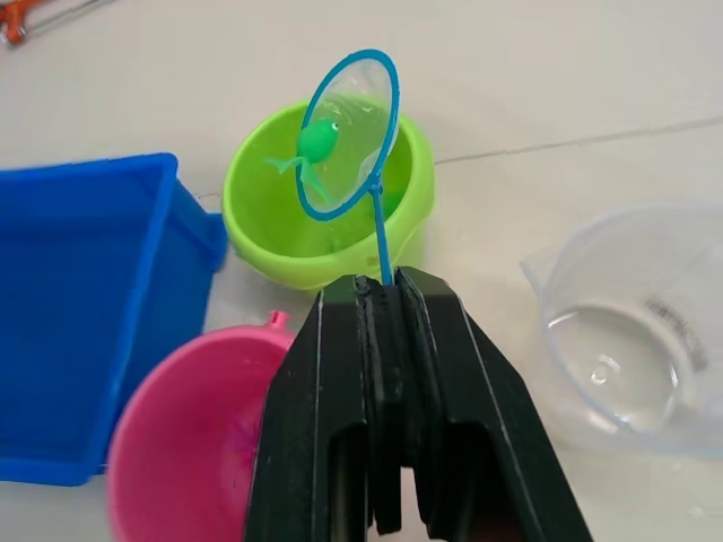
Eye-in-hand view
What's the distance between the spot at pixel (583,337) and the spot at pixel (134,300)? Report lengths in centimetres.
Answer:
25.7 centimetres
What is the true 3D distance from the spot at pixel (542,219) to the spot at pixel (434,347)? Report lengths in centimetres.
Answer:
26.3 centimetres
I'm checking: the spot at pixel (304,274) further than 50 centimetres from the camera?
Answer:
no
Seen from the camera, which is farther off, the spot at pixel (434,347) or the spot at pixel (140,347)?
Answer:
the spot at pixel (140,347)
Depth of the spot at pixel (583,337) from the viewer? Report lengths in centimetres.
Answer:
25.8 centimetres
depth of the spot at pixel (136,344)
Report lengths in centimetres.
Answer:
23.4 centimetres
